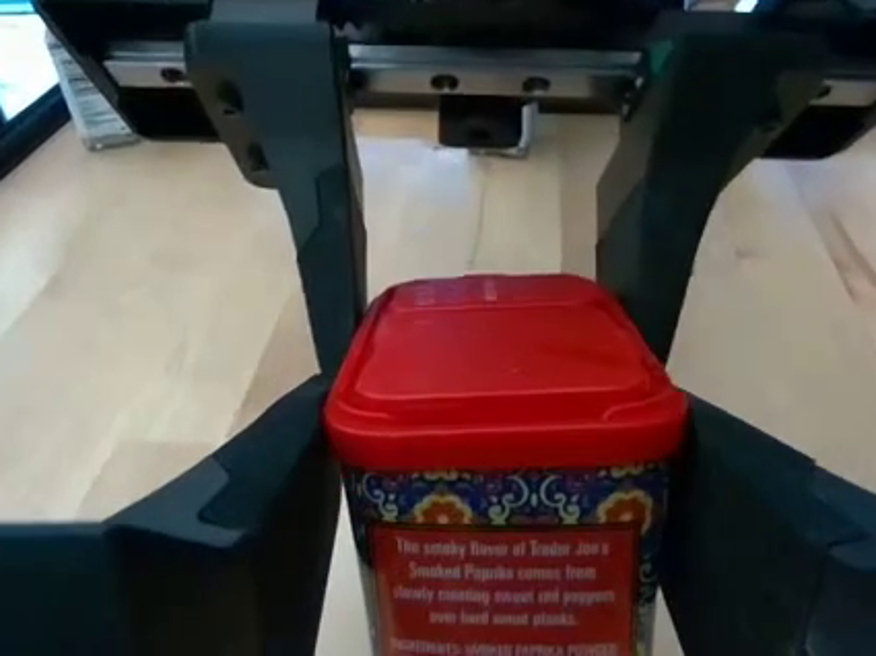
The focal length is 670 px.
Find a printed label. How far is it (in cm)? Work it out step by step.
Pixel: (518, 593)
Edge pixels: (378, 591), (633, 591)
Size in the image = 633 - 378 = 255 px
Physical size: about 3.3 cm
Depth = focal length * physical size / size in the image = 670 * 3.3 / 255 = 8.7 cm
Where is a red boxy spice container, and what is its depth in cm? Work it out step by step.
Pixel: (506, 415)
Edge pixels: (343, 465), (664, 465)
Size in the image = 664 - 343 = 321 px
Physical size: about 3.9 cm
Depth = focal length * physical size / size in the image = 670 * 3.9 / 321 = 8.1 cm
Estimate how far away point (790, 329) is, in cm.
31.4
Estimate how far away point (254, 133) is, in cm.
12.8
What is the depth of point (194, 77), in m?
0.128
